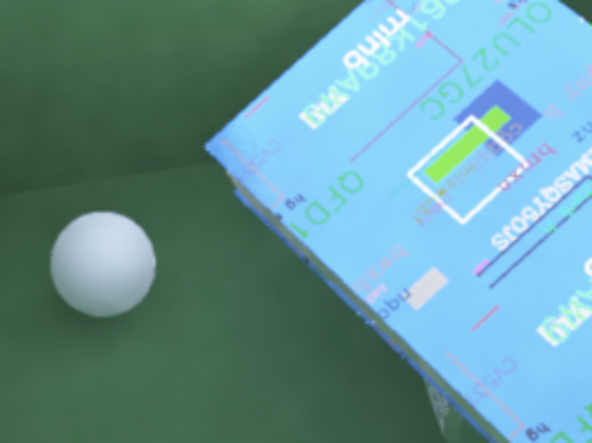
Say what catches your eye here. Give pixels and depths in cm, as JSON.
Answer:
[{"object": "ball", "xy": [103, 264], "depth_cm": 61.7}, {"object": "book", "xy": [526, 209], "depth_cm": 53.8}]

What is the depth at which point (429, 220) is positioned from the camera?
1.790 ft

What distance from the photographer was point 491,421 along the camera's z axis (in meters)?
0.509

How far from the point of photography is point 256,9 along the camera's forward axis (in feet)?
2.121

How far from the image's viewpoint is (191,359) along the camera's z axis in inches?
24.85
